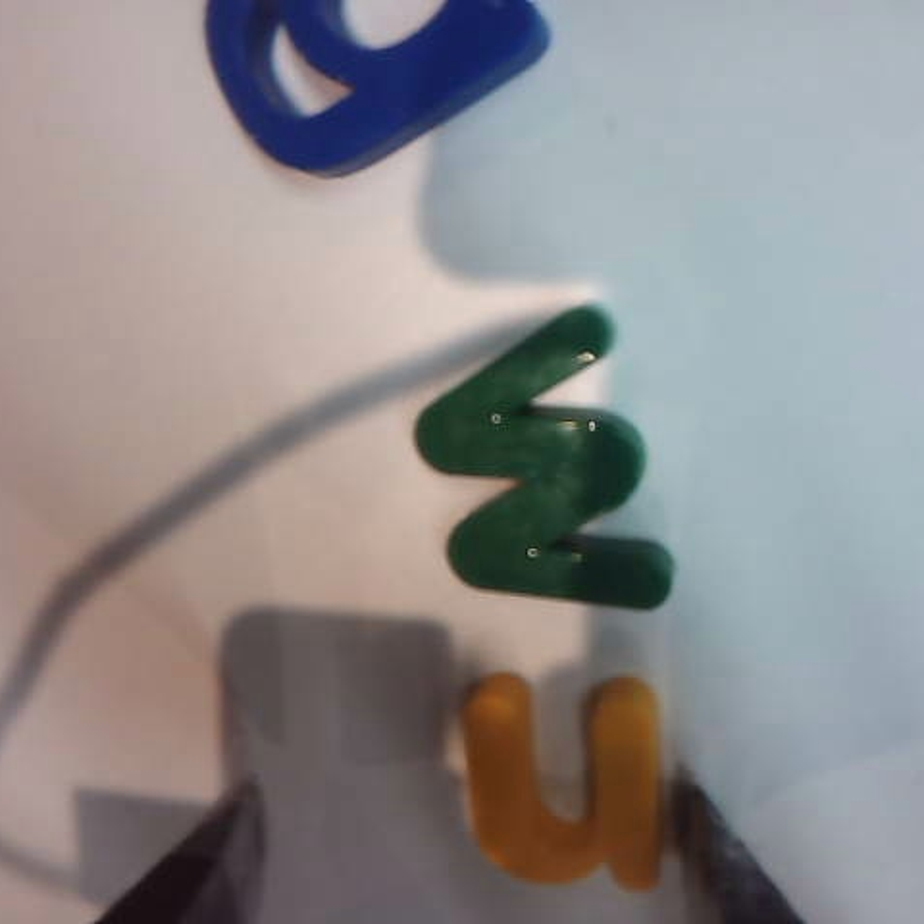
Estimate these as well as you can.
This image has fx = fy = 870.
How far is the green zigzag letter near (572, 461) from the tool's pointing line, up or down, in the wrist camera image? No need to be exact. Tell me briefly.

34 millimetres up in the wrist view.

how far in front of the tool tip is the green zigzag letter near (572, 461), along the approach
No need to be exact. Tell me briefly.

15 millimetres.

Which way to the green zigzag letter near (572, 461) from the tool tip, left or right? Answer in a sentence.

The answer is right.

